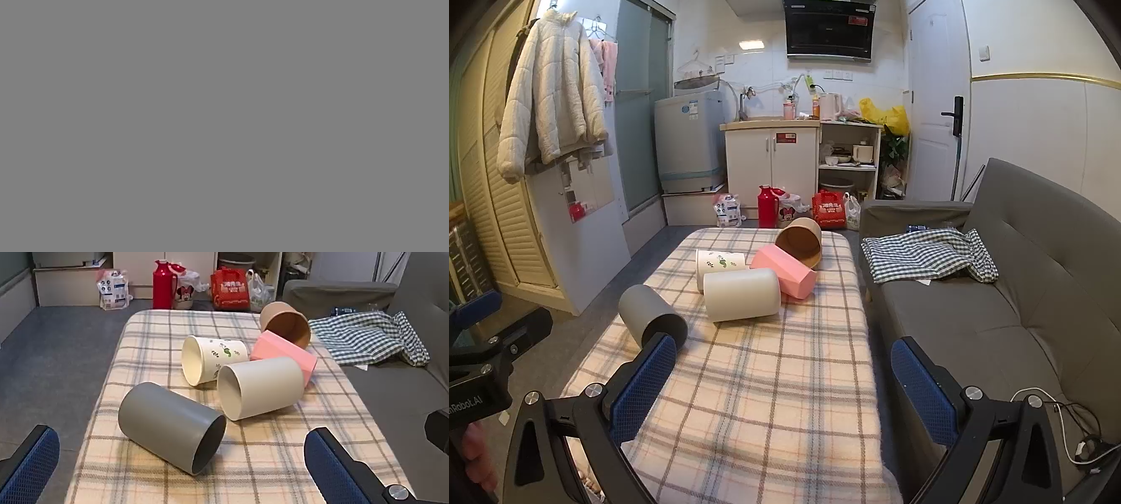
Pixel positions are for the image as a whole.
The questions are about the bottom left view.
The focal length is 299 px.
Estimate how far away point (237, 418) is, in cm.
36.2
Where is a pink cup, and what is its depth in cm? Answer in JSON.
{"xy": [288, 350], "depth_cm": 42.6}
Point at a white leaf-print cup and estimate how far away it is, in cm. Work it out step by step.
Pixel: (212, 359)
Edge pixels: (212, 381), (216, 338)
Apparent span = √((216 − 212)² + (381 − 338)²) = 43 px
True span ≈ 6.1 cm
Distance from the camera = focal length × true span / apparent span = 299 × 6.1 / 43 = 42.4 cm
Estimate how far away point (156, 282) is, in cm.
172.3
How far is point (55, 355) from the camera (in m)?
1.43
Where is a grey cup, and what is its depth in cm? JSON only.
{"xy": [170, 433], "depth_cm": 27.9}
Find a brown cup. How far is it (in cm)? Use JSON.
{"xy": [286, 322], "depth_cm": 54.0}
